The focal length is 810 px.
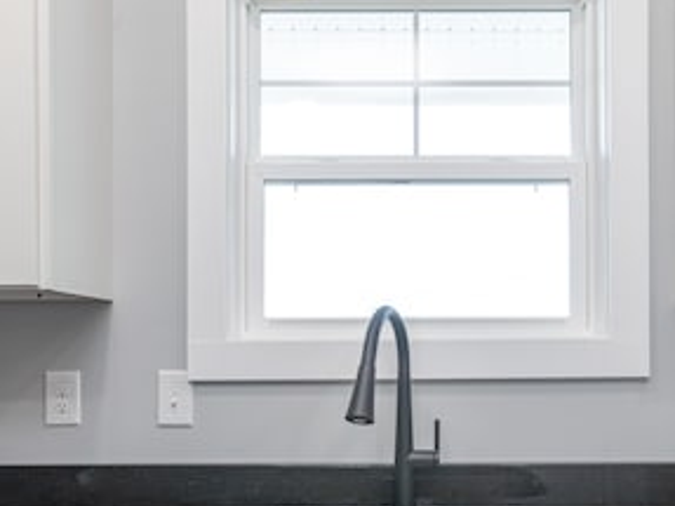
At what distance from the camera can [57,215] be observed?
1.60m

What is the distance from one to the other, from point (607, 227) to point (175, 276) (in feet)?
3.23

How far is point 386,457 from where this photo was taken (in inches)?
70.8

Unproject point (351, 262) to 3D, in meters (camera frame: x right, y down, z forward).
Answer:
(0.04, 0.03, 1.93)

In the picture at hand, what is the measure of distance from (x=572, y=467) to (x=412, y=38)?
107 cm

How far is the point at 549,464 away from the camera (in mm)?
1765

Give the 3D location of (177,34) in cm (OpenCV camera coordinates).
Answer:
(-35, -48, 193)

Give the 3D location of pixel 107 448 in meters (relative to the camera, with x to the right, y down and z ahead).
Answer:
(-0.52, 0.44, 1.84)

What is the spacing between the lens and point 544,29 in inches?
78.4

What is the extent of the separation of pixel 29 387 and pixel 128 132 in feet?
2.02

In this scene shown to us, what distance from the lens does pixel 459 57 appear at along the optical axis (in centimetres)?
199

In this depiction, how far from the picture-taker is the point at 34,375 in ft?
6.13

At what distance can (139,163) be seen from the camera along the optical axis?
191 cm

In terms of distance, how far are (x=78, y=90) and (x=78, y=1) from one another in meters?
0.18

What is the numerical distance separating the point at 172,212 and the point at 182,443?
1.71 feet

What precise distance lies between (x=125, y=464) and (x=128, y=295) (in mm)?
382

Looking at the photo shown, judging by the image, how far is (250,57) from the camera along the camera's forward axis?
2.01m

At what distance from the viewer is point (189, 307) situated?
1.84 meters
